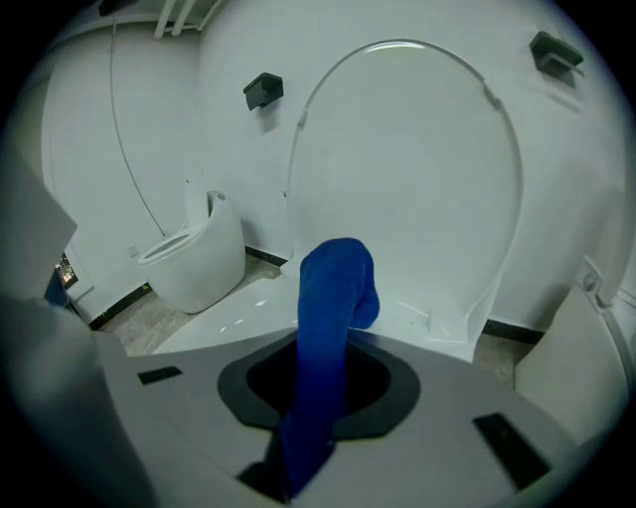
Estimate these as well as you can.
What is the depth value of the blue cloth @ (332,327)? 7.7cm
What's the difference between how far point (219,161) is and how far point (305,210) is from the camera? 71.6cm
Camera-to-point (403,276) range? 18.9cm
Say which is more distant from the camera: point (363,224) or point (446,209). Point (363,224)
